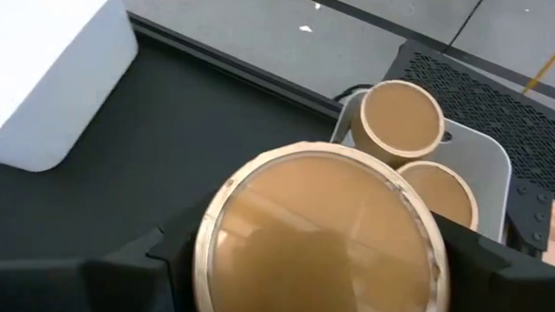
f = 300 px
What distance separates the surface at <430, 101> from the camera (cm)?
20.7
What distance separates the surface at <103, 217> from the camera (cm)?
28.2
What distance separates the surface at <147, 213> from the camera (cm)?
28.5
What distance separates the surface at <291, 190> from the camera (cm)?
7.7
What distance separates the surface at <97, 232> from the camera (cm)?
27.7
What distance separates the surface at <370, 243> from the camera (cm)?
7.3
